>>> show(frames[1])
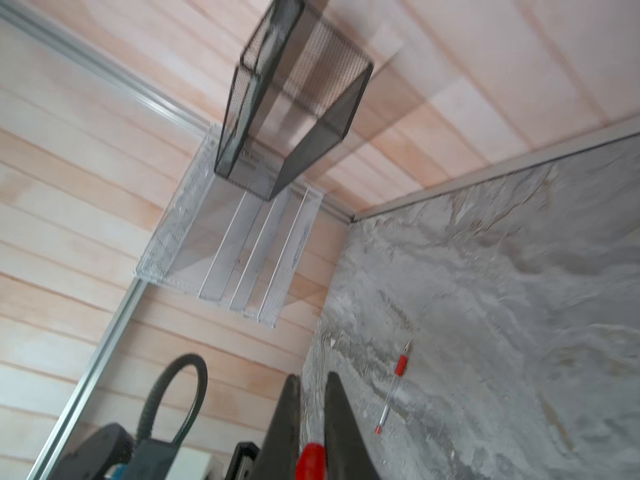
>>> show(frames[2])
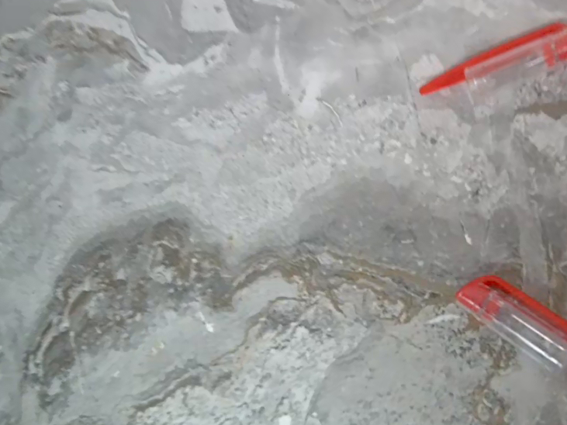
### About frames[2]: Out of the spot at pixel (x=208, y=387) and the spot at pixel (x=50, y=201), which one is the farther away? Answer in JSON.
{"estimate": "spot at pixel (x=50, y=201)"}

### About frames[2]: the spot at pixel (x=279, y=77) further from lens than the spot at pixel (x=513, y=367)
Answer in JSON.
{"estimate": true}

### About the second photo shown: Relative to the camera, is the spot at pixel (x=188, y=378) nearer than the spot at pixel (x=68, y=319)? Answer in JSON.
{"estimate": true}

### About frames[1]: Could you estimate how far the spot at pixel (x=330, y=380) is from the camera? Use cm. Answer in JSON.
{"estimate_cm": 9.6}

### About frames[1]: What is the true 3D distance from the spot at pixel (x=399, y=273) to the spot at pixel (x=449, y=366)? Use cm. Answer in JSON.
{"estimate_cm": 19.0}

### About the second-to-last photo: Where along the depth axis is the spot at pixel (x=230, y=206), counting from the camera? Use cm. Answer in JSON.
{"estimate_cm": 64.3}

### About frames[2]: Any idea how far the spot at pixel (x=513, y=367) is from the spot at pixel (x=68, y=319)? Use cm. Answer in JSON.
{"estimate_cm": 20.2}

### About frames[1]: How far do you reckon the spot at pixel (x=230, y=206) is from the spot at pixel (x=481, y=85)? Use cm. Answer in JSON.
{"estimate_cm": 53.0}

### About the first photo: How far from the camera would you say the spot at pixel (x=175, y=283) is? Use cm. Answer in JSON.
{"estimate_cm": 57.9}

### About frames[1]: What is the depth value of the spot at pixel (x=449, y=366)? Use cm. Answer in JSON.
{"estimate_cm": 36.1}

